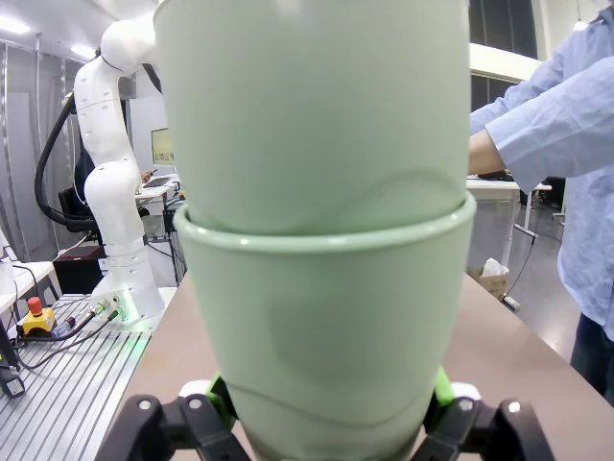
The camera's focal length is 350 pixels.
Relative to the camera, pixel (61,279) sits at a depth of 2.129 meters.
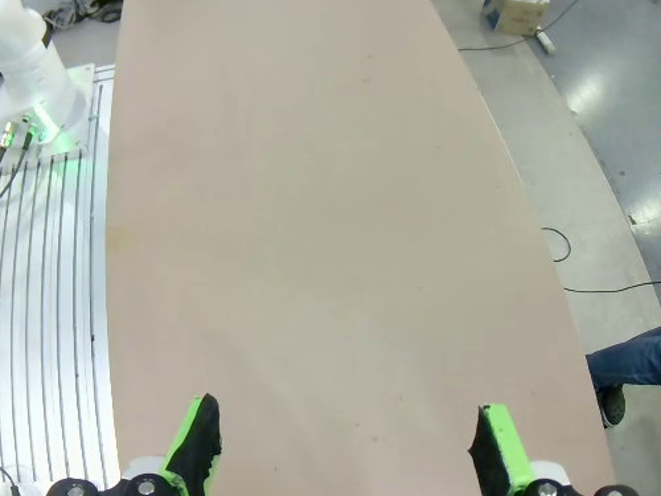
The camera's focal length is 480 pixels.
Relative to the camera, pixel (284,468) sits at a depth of 0.482 meters.
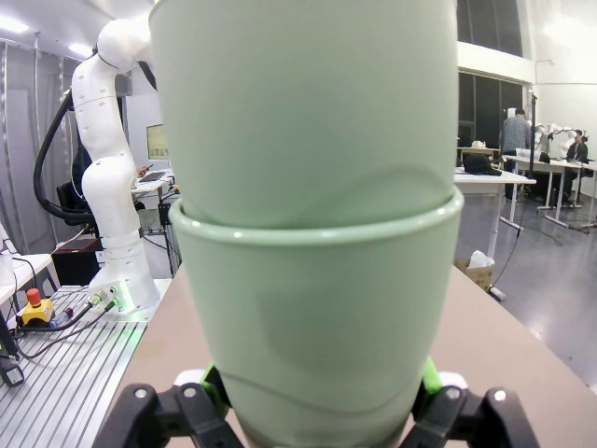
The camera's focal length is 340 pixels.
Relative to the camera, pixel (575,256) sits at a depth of 2.702 meters.
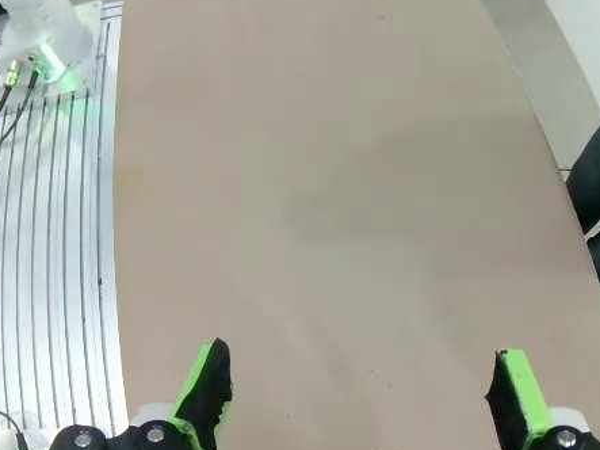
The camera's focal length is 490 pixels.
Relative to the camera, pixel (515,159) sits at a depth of 0.612 meters.
